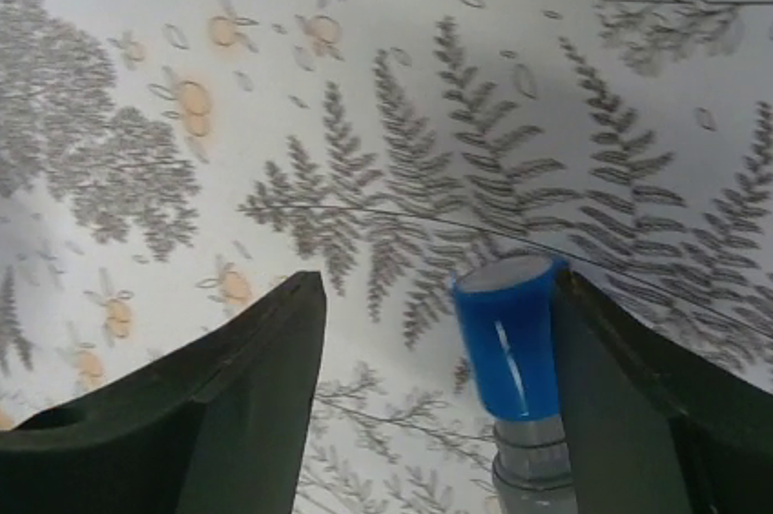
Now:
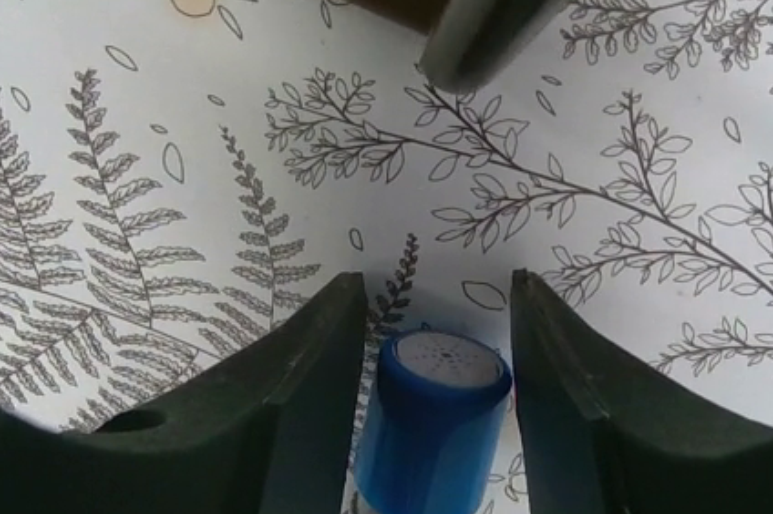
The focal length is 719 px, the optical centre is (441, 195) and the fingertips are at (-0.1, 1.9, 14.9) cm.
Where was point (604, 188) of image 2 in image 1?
out of view
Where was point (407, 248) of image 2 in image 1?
[760, 118]
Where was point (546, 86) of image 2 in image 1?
out of view
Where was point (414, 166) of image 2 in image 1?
[753, 29]
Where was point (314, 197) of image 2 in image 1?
[656, 85]
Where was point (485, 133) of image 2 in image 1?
out of view
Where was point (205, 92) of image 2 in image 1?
[541, 9]
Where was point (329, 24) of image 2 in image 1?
out of view
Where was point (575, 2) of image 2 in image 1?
out of view
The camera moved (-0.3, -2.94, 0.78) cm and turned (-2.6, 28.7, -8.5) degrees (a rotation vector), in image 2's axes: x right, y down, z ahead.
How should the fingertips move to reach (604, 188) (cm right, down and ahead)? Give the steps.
Match in image 1: out of view, so can't triangulate
Estimated depth ≈ 14.5 cm
Right of the camera = (x - centre x) · depth / focal length = (604 - 441) · 14.5 / 719 = 3.3 cm
Down from the camera = (y - centre y) · depth / focal length = (188 - 195) · 14.5 / 719 = -0.1 cm
Offset = (right, down, depth) - fingertips = (3.3, -0.1, 14.5) - (-0.1, 1.9, 14.9) = (3.4, -2.0, -0.4) cm
Between the fingers? maybe
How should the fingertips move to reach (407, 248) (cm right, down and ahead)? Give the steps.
Match in image 1: (760, 118)
Lens distortion: small
Without the rotation = (760, 118) rotated by (2.6, -28.7, 8.5) degrees = (392, 111)
Disparity in y = 111 - 248 = -137 px
Pixels from centre = 111 - 195 = -84 px
Depth = (focal length · move down - pixels from centre · move ahead) / disparity = (719 · (-2.94) - (-84) · 0.78) / (-137) = (-2113.86 - (-65.52)) / (-137) = -2048.34 / (-137) = 15.0 cm
Right of the camera = (x - centre x) · depth / focal length = (407 - 441) · 15.0 / 719 = -0.7 cm
Down from the camera = (y - centre y) · depth / focal length = (248 - 195) · 15.0 / 719 = 1.1 cm
Offset = (right, down, depth) - fingertips = (-0.7, 1.1, 15.0) - (-0.1, 1.9, 14.9) = (-0.6, -0.8, 0.1) cm
Between the fingers? maybe
